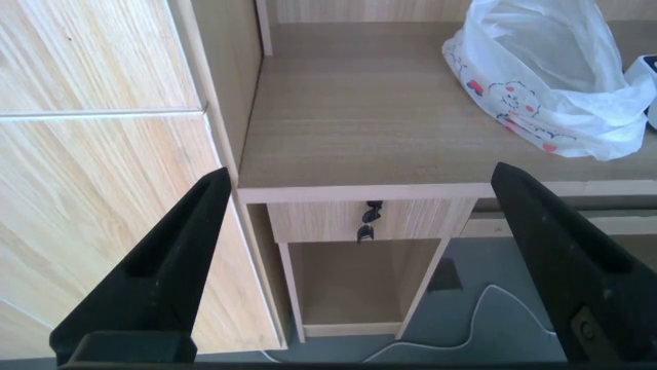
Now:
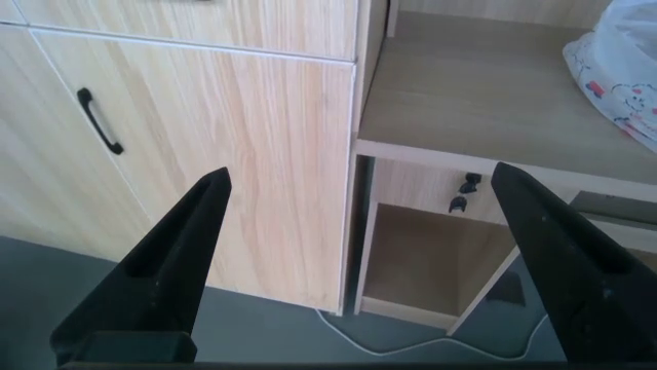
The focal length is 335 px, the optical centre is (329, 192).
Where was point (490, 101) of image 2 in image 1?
[379, 115]
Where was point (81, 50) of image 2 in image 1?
out of view
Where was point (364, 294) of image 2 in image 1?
[305, 323]
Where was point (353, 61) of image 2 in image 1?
[202, 109]
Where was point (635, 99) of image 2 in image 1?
[510, 97]
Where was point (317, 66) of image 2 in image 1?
[160, 120]
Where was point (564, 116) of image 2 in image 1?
[452, 120]
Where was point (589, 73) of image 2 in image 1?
[467, 72]
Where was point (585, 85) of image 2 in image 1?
[466, 84]
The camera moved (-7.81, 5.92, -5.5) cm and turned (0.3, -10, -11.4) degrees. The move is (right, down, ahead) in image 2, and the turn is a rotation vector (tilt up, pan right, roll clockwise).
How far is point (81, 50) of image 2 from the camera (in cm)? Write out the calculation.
In image 1: out of view, so can't triangulate
Depth ≈ 48.6 cm
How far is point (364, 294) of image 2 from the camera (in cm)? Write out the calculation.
In image 1: (305, 323)
Lens distortion: small
Without the rotation = (305, 323) rotated by (-0.3, 10, 11.4) degrees = (338, 323)
Parallax in y = 323 - 294 = 29 px
Pixels from centre = 323 - 192 = 131 px
Depth = (focal length × move down - pixels from centre × move ahead) / parallax = (335 × 5.92 - 131 × (-5.5)) / 29 = (1983.2 - (-720.5)) / 29 = 2703.7 / 29 = 93.2 cm
